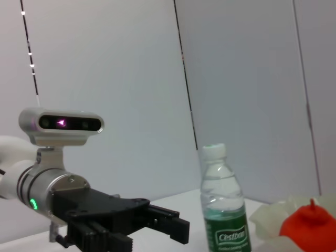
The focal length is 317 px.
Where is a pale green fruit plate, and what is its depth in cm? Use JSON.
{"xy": [272, 216], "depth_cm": 50.4}
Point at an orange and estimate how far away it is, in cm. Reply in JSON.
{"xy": [310, 227], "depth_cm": 42.6}
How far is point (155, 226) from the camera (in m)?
0.303
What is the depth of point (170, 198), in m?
0.867
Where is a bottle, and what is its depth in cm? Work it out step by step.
Position in the image: (225, 207)
Endpoints: (201, 202), (243, 196)
Apparent size = √((243 - 201)² + (202 - 196)²) = 42 px
Physical size ≈ 5.7 cm
Distance = focal length · physical size / apparent size = 317 · 5.7 / 42 = 43.0 cm
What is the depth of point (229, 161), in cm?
80.2
